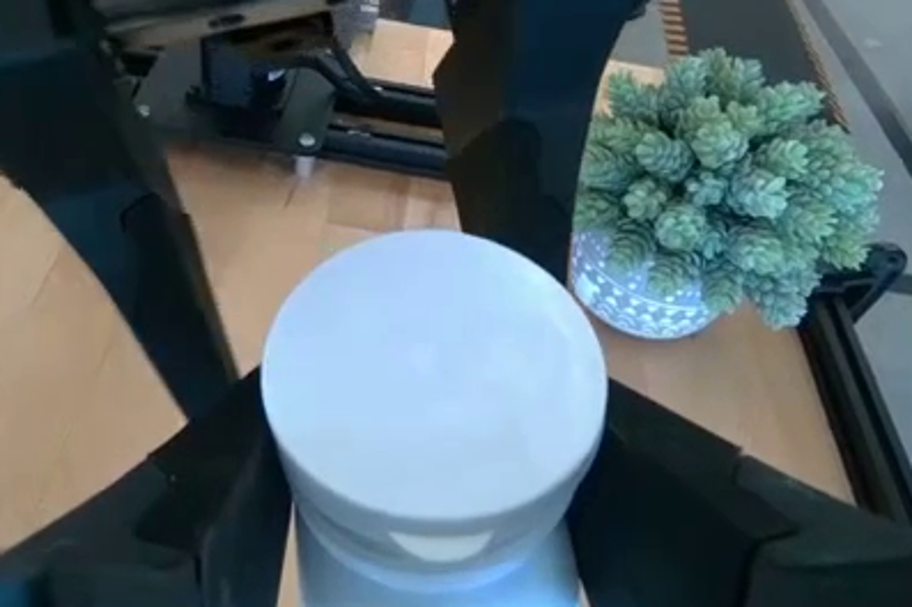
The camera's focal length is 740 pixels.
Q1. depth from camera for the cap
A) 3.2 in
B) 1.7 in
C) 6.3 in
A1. A

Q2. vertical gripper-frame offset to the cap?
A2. Up by 0.6 in

